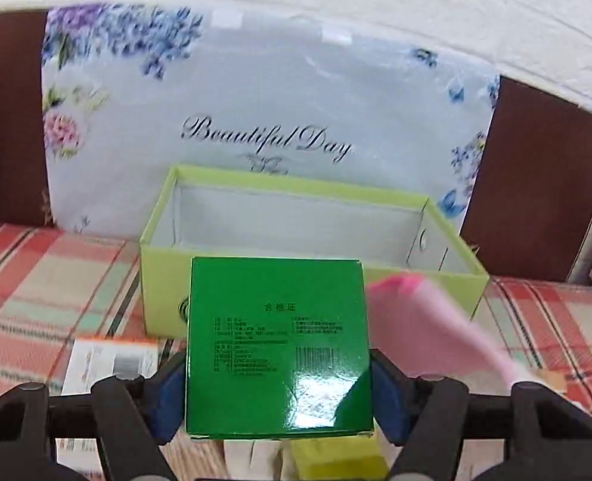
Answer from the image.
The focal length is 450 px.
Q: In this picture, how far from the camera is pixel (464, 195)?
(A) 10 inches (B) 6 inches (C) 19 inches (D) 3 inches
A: C
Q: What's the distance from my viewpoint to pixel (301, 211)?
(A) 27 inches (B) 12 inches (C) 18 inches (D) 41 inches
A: C
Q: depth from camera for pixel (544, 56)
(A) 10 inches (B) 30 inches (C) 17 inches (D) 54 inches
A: C
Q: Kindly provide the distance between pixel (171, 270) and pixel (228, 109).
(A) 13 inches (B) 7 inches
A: B
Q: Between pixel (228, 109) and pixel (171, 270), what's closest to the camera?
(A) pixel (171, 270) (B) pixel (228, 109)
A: A
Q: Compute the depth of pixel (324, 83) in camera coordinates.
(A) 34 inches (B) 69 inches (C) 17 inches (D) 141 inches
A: C
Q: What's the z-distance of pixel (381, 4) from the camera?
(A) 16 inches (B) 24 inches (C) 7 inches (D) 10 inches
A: A
